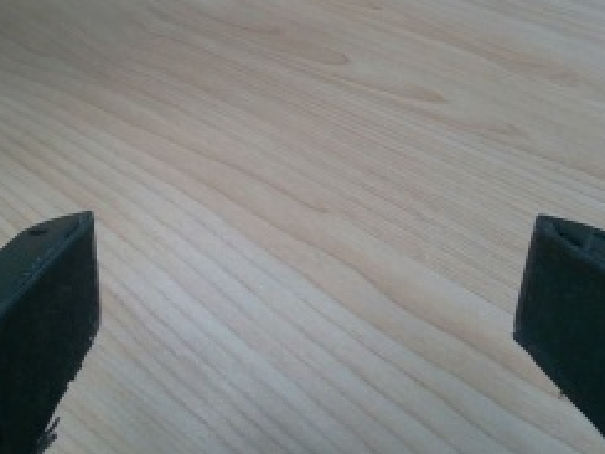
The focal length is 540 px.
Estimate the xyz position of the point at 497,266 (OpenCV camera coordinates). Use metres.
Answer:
(0.063, 0.013, 0.182)

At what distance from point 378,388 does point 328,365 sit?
0.56 inches

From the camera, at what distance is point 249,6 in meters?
0.295

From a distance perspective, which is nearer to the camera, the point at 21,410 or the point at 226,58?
the point at 21,410

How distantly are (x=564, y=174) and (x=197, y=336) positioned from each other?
0.157 meters

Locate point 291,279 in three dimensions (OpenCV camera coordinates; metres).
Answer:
(-0.004, 0.016, 0.168)

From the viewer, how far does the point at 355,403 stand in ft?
0.469

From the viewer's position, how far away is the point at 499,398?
14.9 cm

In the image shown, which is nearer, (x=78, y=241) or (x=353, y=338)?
(x=78, y=241)

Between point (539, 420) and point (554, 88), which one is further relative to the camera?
point (554, 88)

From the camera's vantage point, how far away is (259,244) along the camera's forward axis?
0.177 metres

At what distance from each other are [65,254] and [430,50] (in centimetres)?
24.2

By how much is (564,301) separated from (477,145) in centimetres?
14.6

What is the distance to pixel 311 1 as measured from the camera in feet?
1.007

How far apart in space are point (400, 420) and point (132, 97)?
0.166 metres

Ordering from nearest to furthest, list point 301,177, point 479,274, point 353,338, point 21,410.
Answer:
point 21,410, point 353,338, point 479,274, point 301,177

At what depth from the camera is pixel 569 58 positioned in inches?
11.30

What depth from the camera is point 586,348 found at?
0.282 ft

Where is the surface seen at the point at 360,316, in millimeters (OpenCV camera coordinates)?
(17, 26, 162)

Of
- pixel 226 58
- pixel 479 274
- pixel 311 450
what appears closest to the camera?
pixel 311 450

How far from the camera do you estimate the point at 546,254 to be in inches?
3.71

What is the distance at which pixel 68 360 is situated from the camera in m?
0.081

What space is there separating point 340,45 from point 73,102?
13.4cm
